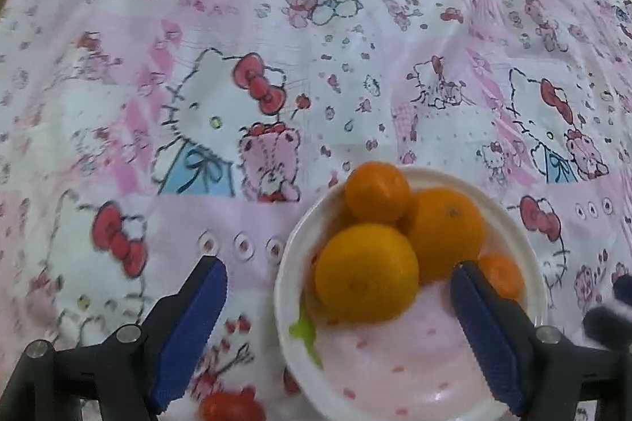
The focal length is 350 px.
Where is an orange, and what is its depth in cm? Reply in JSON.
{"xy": [378, 192], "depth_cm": 21.2}
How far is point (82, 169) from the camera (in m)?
0.185
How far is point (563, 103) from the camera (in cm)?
33.9
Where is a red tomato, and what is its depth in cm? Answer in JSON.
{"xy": [232, 413], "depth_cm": 15.4}
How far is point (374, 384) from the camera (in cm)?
19.7
